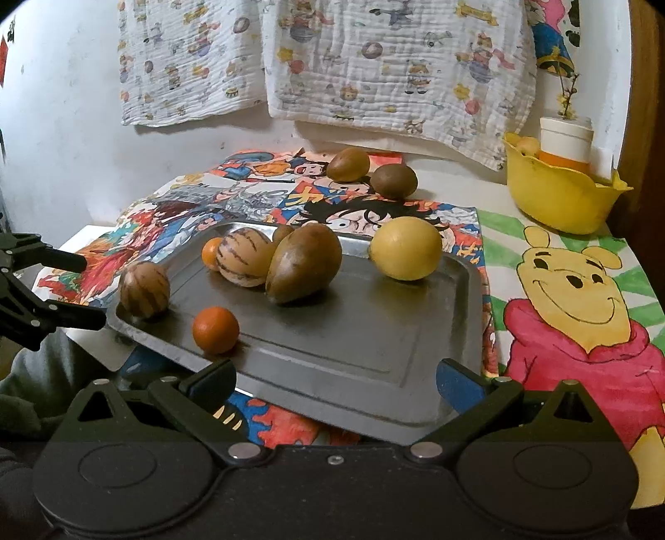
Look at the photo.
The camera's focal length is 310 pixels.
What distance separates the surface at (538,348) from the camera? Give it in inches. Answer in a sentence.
From the lens, the surface at (538,348) is about 8.0 in away.
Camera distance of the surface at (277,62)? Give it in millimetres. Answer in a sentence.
Seen from the camera, the surface at (277,62) lies at a depth of 419 mm.
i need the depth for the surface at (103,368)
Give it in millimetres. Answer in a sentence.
The distance between the lens and the surface at (103,368) is 190 mm.
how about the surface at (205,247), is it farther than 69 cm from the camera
no
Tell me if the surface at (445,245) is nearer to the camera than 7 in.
no
